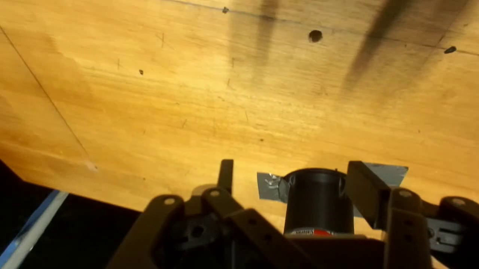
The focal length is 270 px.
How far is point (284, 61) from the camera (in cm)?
22.2
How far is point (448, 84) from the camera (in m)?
0.205
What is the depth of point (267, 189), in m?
0.395
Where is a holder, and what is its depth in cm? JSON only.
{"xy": [318, 205], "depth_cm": 30.7}
